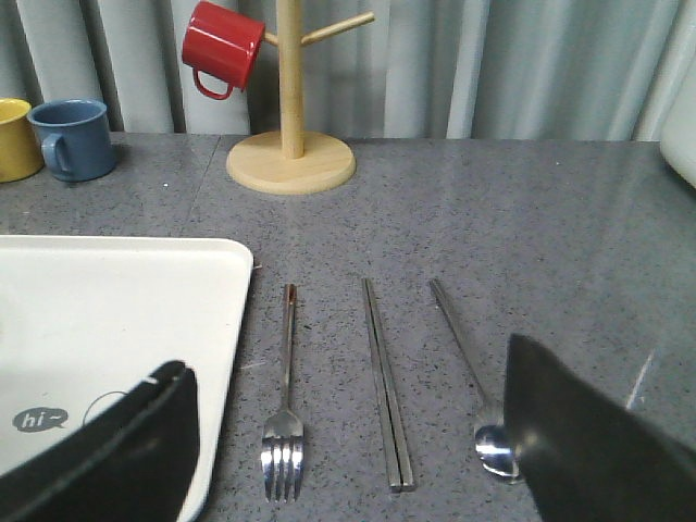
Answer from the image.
1. Sideways, where's the spoon compared to the fingertips in centimeters?
8.5 centimetres right, roughly.
2. Sideways, where's the fork compared to the fingertips in centimeters?
4.1 centimetres left, roughly.
3. Sideways, where's the plate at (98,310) compared to the fingertips in centimeters?
19.2 centimetres left, roughly.
4. What's the z-distance of the plate from the camera in centimeters?
40.9 centimetres from the camera.
5. Along the approach axis only, how far from the fingertips to the fork in centimeters?
About 16.8 centimetres, forward only.
6. What advance is still needed to bring the fingertips level with the spoon in centimeters?
The spoon: 16.8 centimetres.
